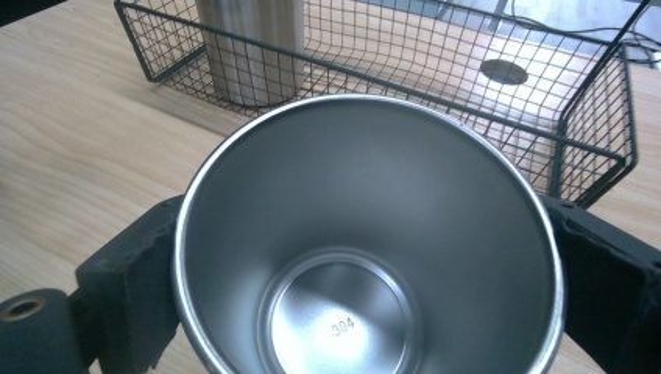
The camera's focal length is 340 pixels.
Input: At which pixel can you see a steel cup, and how far away, in cm? If something is missing from the image, reply missing.
Output: (367, 240), 11.6 cm
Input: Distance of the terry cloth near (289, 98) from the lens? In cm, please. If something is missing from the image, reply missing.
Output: missing
